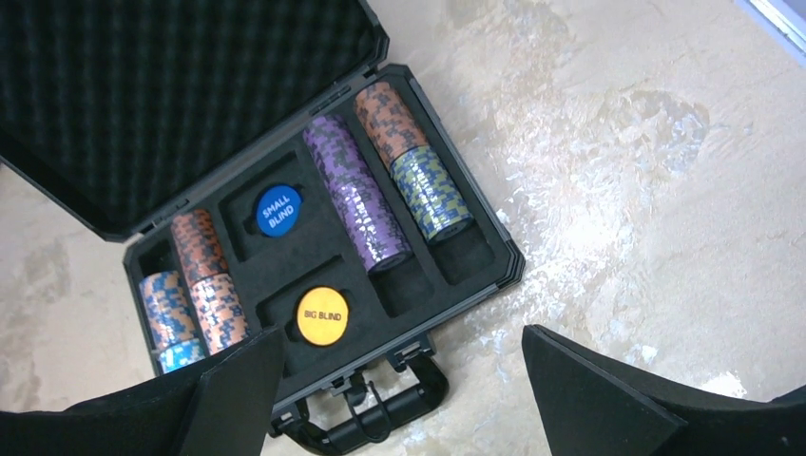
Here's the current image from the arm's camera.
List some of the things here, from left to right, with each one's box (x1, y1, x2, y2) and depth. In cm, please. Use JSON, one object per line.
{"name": "black poker chip case", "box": [0, 0, 524, 454], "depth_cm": 36.6}
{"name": "light blue poker chip", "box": [256, 185, 301, 238], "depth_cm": 37.9}
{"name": "yellow big blind button", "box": [297, 287, 349, 346], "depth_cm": 34.8}
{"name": "purple poker chip", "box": [303, 115, 412, 274], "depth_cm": 31.3}

